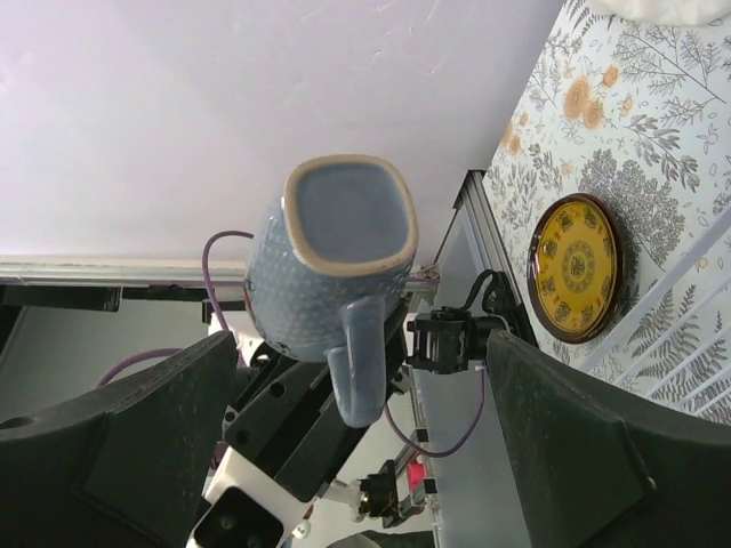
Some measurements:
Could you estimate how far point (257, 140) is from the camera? 28 inches.
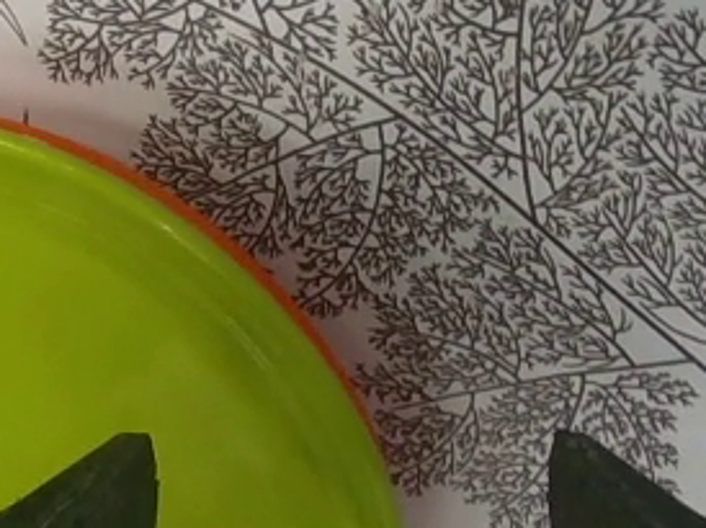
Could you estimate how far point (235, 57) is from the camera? 6 inches.
